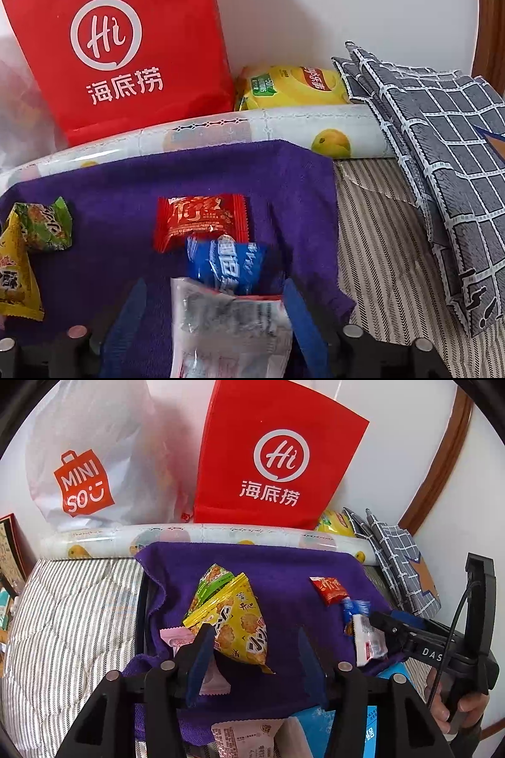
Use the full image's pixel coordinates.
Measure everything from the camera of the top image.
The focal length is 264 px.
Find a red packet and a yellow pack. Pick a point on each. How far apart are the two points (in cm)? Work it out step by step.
Red packet: pixel (198, 219), depth ≈ 19.1 cm
Yellow pack: pixel (5, 278), depth ≈ 14.9 cm
Offset in the image plane ≈ 15.4 cm
Depth offset = 19.1 - 14.9 = 4.2 cm
Straight-line distance = sqrt(offset in the image plane^2 + depth offset^2) = sqrt(15.4^2 + 4.2^2) = 16.0 cm
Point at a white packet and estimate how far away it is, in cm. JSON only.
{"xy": [232, 343], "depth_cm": 12.6}
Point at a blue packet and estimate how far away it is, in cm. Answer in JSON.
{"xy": [223, 261], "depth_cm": 16.4}
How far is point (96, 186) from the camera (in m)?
0.252
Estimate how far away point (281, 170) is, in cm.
20.8
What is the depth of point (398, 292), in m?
0.148
